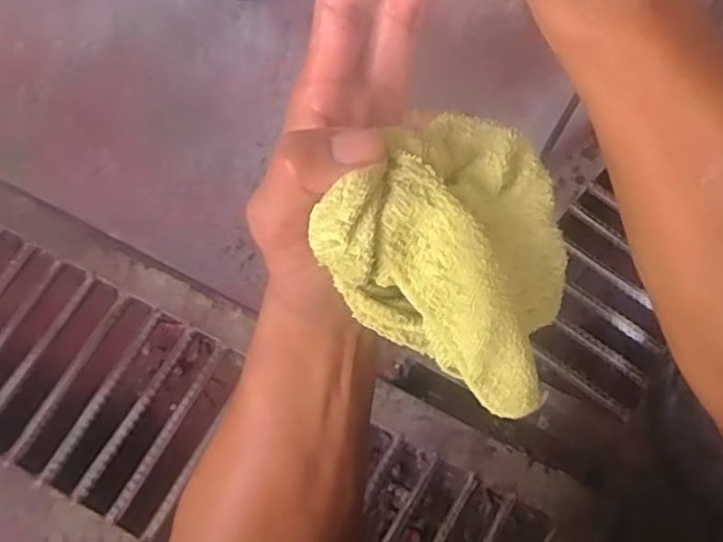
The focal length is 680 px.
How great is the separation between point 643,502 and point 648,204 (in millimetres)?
633

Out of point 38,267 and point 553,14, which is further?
point 38,267

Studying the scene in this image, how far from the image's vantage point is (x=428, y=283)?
0.765 feet

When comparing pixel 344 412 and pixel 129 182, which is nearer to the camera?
pixel 344 412

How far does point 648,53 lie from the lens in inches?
8.04

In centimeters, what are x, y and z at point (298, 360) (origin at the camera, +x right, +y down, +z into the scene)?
(-2.6, 4.0, 31.6)

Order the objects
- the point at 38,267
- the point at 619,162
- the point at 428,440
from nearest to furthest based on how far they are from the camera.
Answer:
the point at 619,162, the point at 428,440, the point at 38,267

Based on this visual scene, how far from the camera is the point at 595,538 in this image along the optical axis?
2.500 feet

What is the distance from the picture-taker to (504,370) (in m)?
0.25

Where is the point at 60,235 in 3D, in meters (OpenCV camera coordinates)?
(-0.396, -0.051, 0.986)

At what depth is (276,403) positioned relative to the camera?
326mm

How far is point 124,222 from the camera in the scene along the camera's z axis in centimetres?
97.1

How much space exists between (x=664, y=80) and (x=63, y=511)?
0.86 m

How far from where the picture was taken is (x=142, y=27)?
1.08 m

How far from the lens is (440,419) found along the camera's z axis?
815 mm

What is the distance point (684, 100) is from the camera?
20.8 centimetres

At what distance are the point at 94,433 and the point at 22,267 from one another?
0.25 meters

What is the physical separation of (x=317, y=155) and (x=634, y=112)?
0.351 feet

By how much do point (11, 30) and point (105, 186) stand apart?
33.2 centimetres

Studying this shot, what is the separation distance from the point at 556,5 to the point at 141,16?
102.0 centimetres

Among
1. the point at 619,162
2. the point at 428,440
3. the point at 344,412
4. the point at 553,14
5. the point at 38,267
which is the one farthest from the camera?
the point at 38,267

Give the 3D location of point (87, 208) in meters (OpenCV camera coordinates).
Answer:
(-0.365, -0.088, 0.992)
